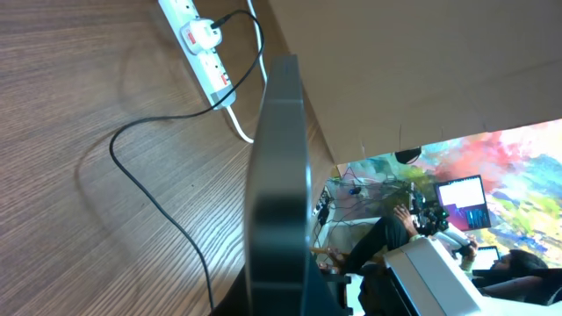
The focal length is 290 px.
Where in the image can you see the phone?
(279, 167)

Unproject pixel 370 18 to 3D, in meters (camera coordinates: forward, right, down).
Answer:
(0.723, 0.226, -0.358)

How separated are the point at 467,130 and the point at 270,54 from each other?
0.570m

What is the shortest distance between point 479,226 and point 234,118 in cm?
253.3

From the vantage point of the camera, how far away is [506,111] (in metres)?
0.712

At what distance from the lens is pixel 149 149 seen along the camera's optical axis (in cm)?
40.2

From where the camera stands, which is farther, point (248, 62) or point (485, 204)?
point (485, 204)

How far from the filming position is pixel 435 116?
2.567 feet

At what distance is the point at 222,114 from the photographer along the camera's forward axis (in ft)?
1.789

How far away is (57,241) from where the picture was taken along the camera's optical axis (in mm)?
293

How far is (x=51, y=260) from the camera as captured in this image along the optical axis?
0.937 ft

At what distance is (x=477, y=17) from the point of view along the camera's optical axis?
64.1 centimetres

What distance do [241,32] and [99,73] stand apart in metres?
0.367

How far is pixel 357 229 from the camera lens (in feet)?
7.611

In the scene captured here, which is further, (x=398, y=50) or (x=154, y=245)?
(x=398, y=50)

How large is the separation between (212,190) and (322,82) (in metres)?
0.524

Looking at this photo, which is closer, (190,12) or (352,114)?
(190,12)

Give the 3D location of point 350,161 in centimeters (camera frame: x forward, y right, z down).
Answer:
(95.4, 23.1, 0.7)
